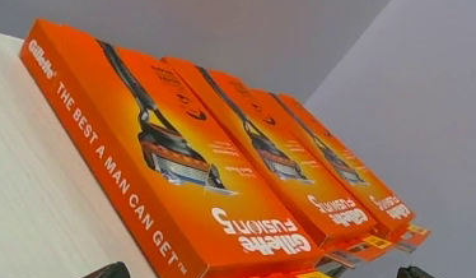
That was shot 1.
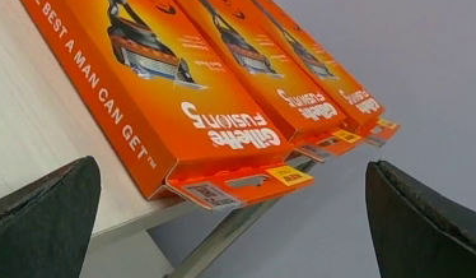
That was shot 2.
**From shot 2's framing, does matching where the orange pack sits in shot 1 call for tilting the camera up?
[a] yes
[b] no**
a

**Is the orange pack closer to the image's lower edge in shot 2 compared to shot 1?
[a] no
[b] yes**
a

